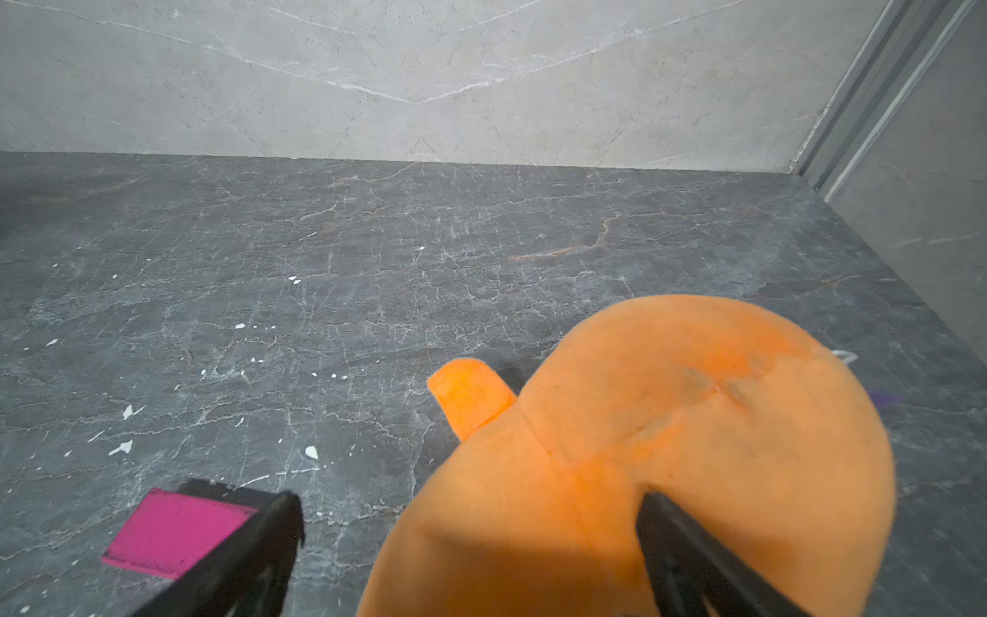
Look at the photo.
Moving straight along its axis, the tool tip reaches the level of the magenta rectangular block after 3.4 cm.
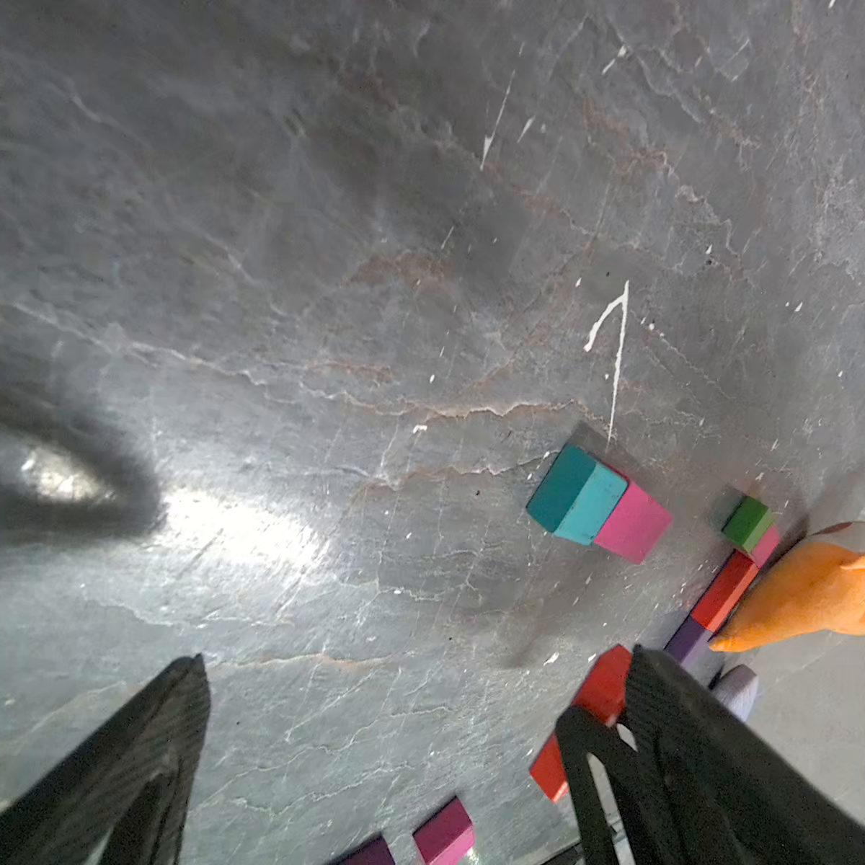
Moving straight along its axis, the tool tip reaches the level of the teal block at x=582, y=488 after 8.0 cm.
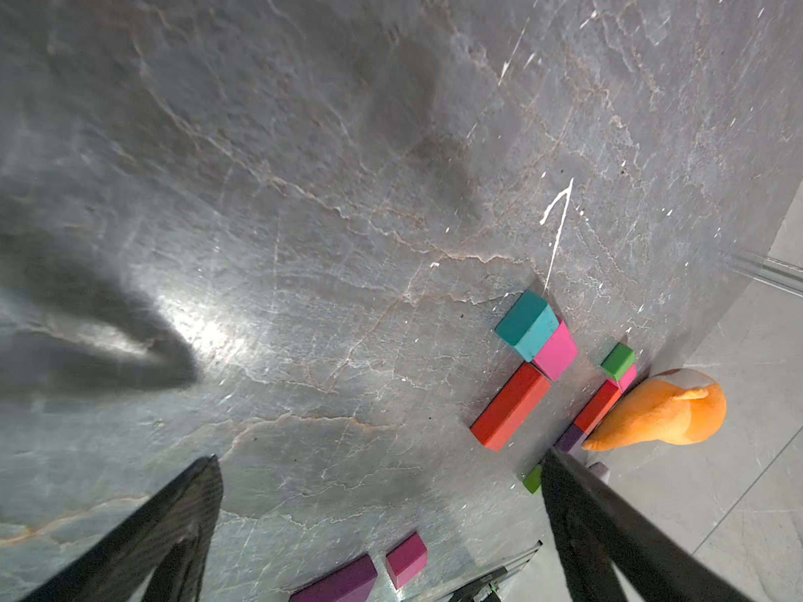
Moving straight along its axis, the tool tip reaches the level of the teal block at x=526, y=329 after 8.9 cm.
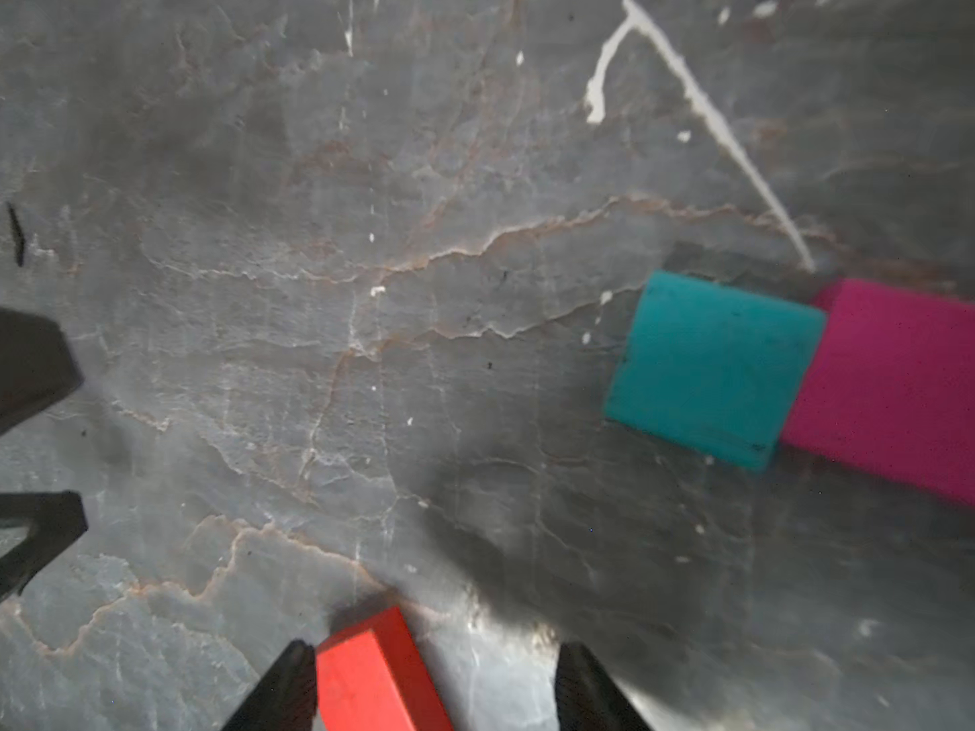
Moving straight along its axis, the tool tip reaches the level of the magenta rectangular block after 0.6 cm.
